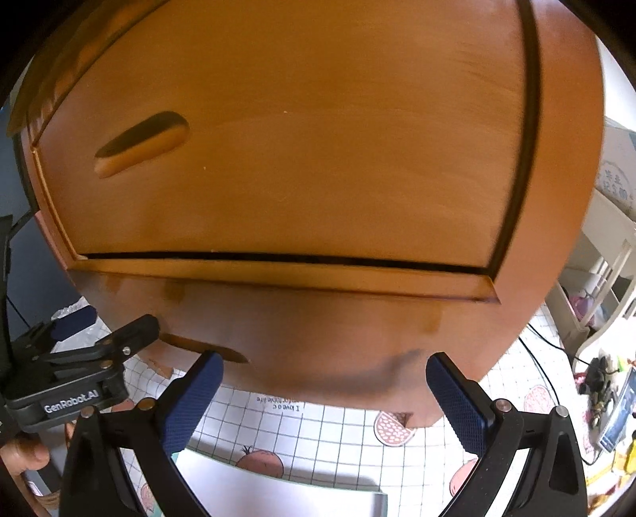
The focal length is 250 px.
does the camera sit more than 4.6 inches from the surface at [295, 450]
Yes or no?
Yes
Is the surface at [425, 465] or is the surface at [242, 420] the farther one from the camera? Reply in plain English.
The surface at [242, 420], I'd say.
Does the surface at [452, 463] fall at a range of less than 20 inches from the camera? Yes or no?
Yes
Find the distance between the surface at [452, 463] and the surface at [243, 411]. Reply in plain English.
Around 11.9 inches, point to point.
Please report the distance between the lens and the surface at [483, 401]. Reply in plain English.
Roughly 2.7 inches.
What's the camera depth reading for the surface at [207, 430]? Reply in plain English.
That's 11.0 inches.
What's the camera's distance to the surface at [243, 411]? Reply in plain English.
About 12.1 inches.
